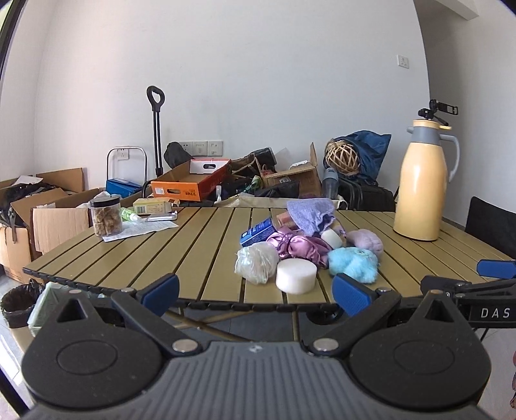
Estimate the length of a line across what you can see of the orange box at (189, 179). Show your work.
True span ~ 29.1 cm
Endpoints: (155, 179), (224, 179)
Apparent span = 224 - 155 = 69 px
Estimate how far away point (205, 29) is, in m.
1.10
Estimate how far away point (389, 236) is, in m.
0.56
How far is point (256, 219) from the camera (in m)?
0.69
